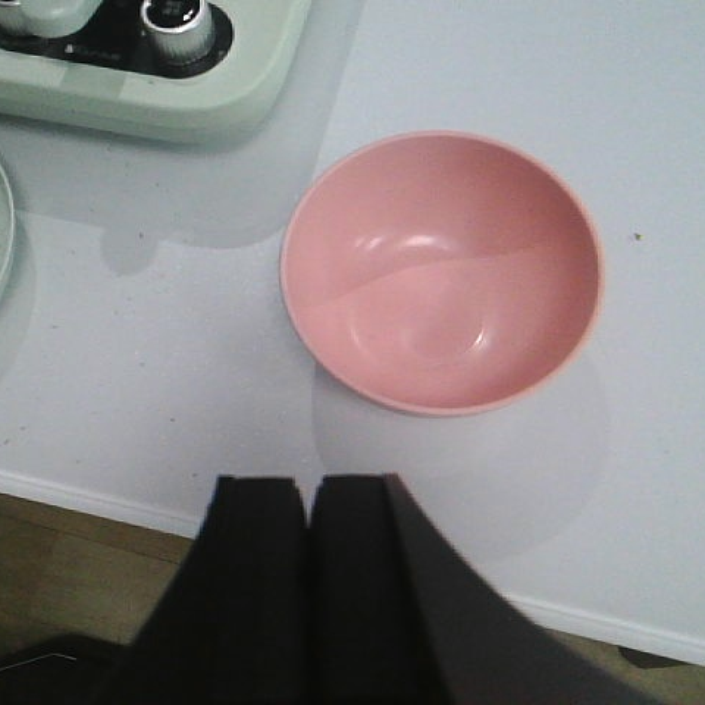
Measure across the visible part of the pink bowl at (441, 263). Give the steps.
Physical span ≈ 13.6 cm
Edge pixels: (281, 273), (601, 273)
Span in the image = 601 - 281 = 320 px
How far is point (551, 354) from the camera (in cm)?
30.6
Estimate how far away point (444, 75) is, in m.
0.419
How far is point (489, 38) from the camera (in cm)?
42.7
